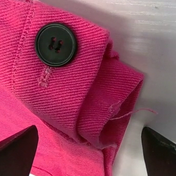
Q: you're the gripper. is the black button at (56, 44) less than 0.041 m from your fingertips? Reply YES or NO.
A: NO
